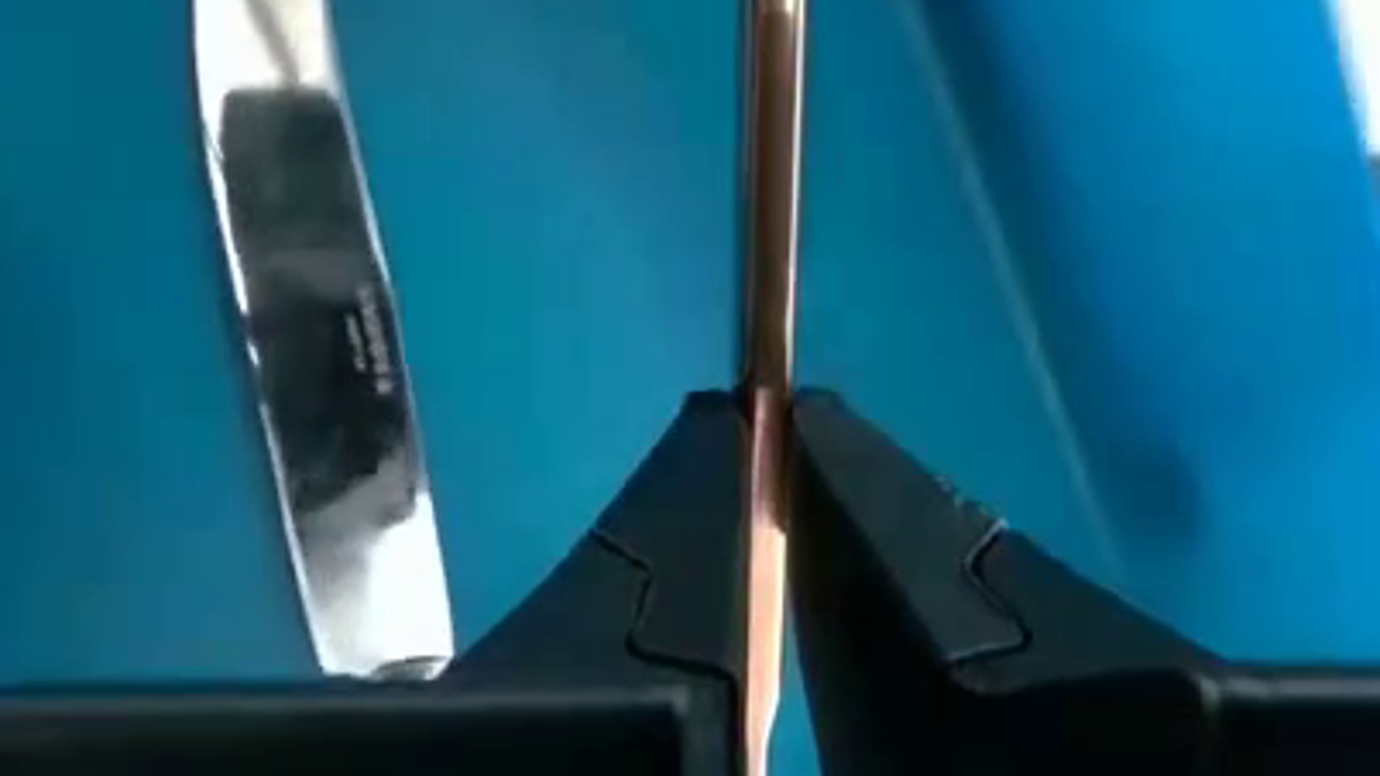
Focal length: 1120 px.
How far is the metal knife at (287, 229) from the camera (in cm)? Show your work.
Physical size ~ 1.9 cm
Edge pixels: (225, 242), (373, 213)
Size in pixels = sqrt((373 - 225)**2 + (242 - 213)**2) = 151 px
Depth = focal length * physical size / size in pixels = 1120 * 1.9 / 151 = 14.1 cm
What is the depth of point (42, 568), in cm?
13.2
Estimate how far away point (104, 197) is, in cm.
13.3
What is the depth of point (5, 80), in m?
0.127
